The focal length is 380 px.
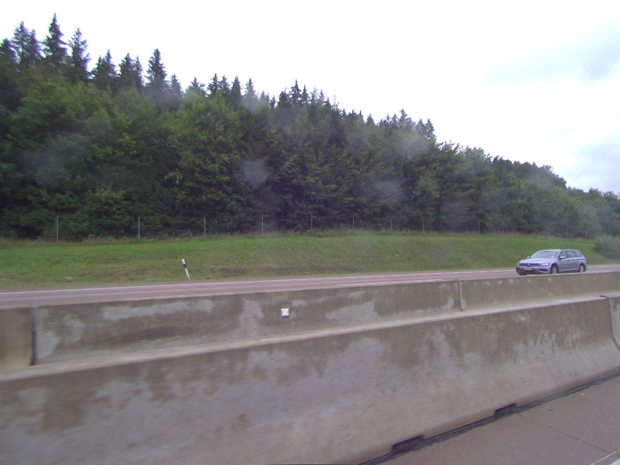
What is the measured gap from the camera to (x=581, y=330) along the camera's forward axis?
172 inches

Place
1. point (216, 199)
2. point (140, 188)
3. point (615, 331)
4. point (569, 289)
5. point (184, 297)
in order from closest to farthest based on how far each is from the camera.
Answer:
point (184, 297) → point (615, 331) → point (569, 289) → point (140, 188) → point (216, 199)

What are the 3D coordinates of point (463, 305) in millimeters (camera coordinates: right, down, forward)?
(2677, 1221, 6651)

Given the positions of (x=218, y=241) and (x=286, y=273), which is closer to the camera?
(x=286, y=273)

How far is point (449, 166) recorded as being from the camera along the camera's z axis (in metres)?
48.3

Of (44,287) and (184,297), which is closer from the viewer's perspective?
(184,297)

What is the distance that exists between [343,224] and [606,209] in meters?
63.0

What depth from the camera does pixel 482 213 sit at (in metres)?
50.6

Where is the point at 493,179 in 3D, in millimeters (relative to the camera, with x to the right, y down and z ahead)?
(26484, -7382, 55064)

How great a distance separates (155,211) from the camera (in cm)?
3159

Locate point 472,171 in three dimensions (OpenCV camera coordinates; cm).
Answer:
(2135, -775, 5020)

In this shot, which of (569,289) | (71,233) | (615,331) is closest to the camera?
(615,331)

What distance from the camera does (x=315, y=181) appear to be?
37552 millimetres

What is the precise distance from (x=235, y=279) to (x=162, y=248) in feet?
35.1

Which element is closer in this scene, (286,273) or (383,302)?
(383,302)

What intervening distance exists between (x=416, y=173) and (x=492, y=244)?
38.7 feet

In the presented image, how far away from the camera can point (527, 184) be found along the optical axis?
205 ft

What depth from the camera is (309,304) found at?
16.6 ft

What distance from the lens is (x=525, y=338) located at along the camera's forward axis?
3791 mm

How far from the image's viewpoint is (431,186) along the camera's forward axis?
42545 mm

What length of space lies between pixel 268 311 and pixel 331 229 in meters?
32.6

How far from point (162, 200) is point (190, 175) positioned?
121 inches

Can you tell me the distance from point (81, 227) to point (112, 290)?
88.4 feet
